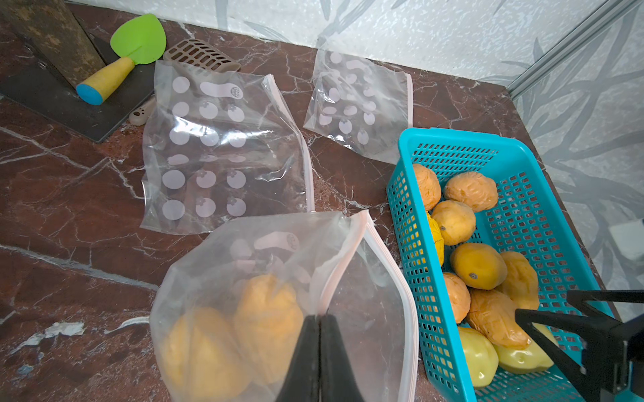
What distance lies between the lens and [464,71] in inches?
24.18

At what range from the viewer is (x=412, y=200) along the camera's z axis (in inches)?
11.13

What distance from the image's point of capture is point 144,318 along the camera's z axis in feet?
0.82

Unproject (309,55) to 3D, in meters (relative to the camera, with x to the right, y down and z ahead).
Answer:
(-0.023, -0.284, 0.475)

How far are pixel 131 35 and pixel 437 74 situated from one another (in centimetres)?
64.4

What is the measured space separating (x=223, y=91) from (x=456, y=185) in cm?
41.2

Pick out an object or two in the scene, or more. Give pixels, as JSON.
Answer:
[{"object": "zipper bag", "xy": [265, 244]}]

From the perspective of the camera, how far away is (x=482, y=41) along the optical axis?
21.68 inches

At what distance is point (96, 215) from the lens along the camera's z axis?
271 millimetres

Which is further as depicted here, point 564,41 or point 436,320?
point 564,41

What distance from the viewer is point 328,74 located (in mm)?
440

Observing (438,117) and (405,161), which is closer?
(405,161)

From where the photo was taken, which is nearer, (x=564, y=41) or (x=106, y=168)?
(x=106, y=168)

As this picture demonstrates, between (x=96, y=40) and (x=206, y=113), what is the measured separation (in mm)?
210

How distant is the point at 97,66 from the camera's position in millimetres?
302

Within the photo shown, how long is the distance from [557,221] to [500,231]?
7.5 cm

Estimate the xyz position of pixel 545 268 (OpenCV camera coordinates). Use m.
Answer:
(0.347, 0.100, 0.347)

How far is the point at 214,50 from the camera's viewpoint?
397 millimetres
